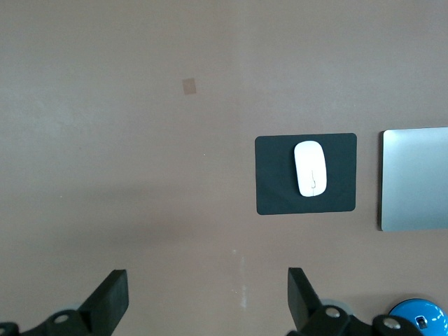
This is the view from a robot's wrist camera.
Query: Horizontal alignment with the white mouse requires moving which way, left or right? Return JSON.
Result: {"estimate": "right"}
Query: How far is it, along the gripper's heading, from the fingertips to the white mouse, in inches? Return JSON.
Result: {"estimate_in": 14.9}
